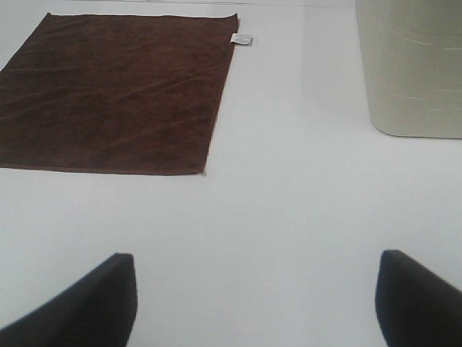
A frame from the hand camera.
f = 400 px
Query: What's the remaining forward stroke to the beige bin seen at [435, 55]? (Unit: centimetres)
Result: 28.6 cm
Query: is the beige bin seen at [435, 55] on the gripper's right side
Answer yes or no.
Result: Yes
